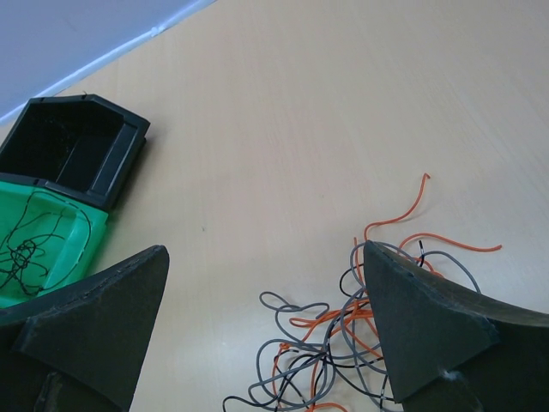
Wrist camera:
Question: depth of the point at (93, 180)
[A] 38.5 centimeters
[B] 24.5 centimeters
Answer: A

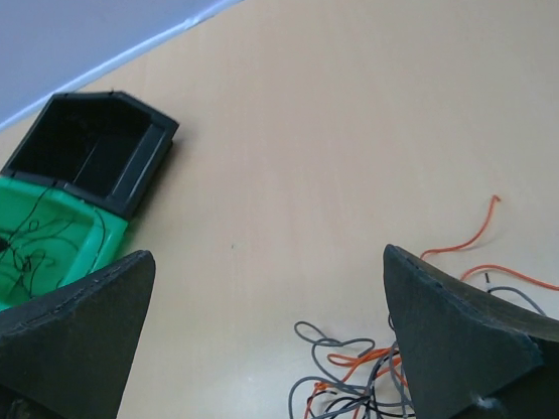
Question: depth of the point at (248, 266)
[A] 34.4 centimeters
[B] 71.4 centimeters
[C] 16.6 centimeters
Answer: A

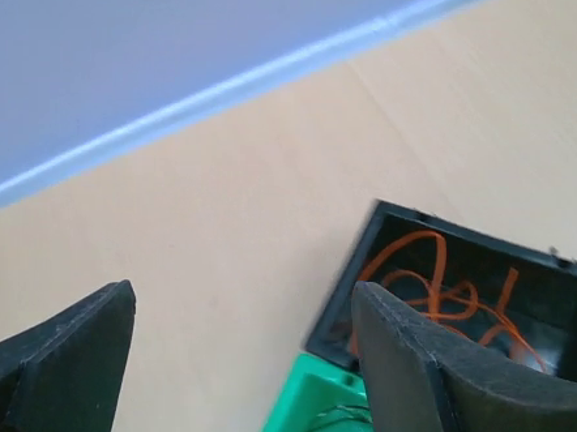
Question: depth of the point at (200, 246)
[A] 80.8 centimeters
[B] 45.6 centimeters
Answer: B

